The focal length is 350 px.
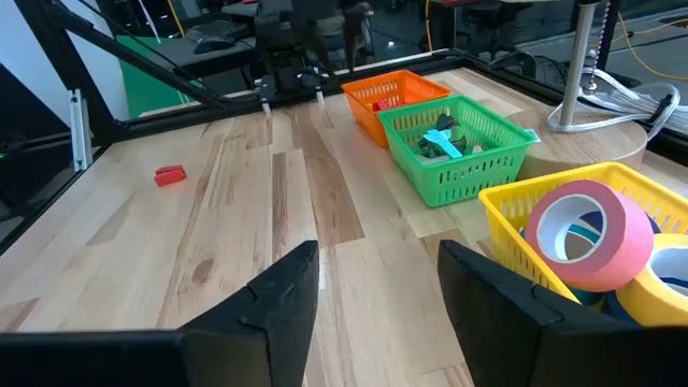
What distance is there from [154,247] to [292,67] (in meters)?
0.439

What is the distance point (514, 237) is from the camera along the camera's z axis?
21.5 cm

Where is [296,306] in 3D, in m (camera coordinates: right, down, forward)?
(-0.012, 0.025, 0.077)

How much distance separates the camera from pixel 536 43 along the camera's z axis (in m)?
3.655

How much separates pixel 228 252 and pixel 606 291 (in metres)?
0.304

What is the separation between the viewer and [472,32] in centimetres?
350.3

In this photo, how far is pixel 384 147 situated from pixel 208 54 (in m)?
0.830

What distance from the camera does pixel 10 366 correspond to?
3.5 cm

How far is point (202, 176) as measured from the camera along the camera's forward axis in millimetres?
485

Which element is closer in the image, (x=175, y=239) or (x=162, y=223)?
(x=175, y=239)

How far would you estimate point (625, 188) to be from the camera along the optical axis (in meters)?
0.256

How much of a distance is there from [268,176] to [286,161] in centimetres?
4.0

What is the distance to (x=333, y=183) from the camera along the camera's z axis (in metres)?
0.417

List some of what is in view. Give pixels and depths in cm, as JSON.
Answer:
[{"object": "teal staple remover", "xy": [441, 145], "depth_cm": 37.1}, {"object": "pink roll", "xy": [586, 235], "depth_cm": 23.5}]

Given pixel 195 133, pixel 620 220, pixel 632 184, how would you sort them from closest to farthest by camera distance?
pixel 620 220 → pixel 632 184 → pixel 195 133

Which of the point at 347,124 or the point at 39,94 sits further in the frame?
the point at 39,94

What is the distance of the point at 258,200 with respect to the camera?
1.347 feet

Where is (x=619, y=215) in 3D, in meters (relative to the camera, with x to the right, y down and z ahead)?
(0.139, 0.011, 0.178)
